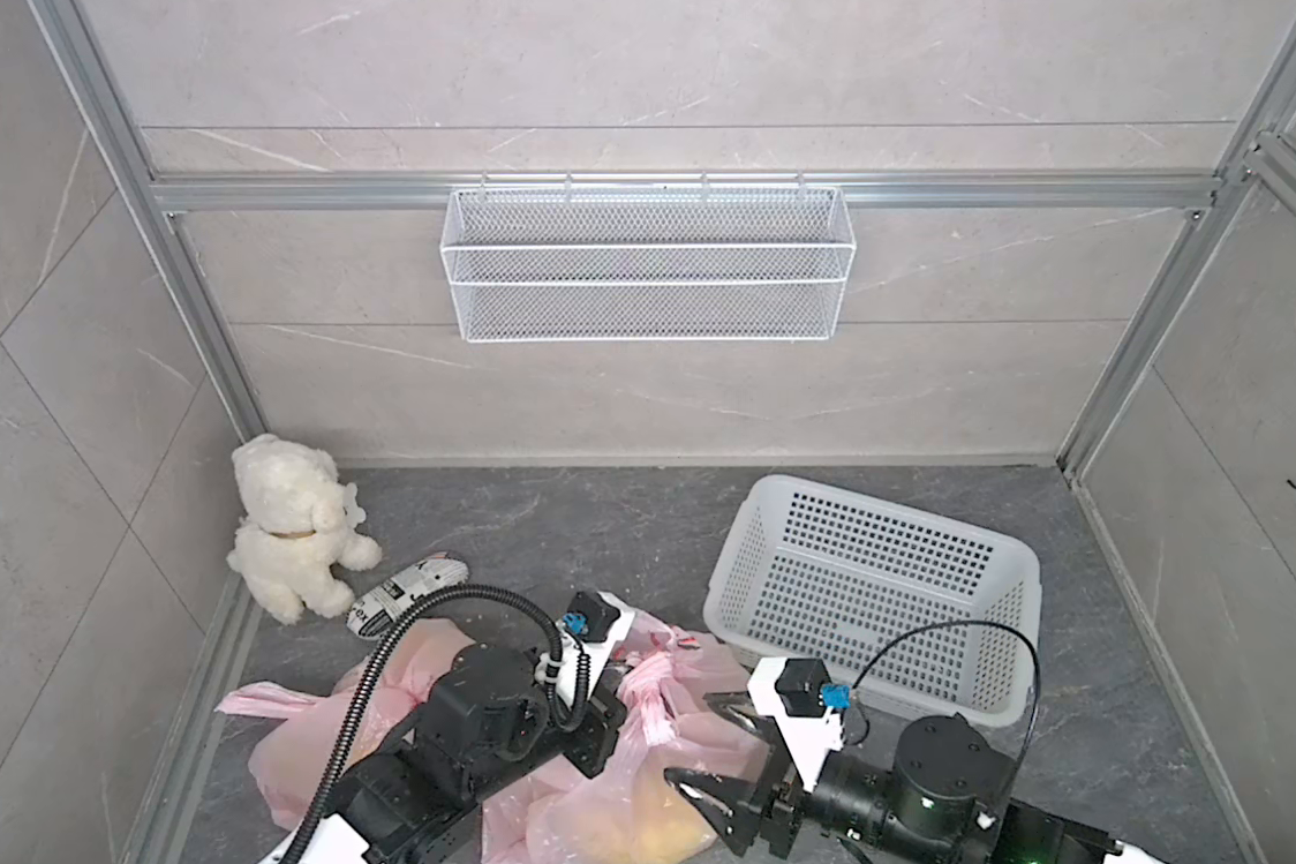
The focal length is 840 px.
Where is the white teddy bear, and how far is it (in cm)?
(295, 543), 99.7 cm
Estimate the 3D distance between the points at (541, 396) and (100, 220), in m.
0.538
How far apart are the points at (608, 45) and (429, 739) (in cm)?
68.6
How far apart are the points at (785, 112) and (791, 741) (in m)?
0.667
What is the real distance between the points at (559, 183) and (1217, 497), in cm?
84.4
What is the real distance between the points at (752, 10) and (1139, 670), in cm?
86.2
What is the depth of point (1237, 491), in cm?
96.5
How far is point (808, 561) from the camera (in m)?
1.104
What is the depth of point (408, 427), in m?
1.226
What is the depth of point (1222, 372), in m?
0.979
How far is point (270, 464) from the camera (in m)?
0.943
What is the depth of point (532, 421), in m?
1.244
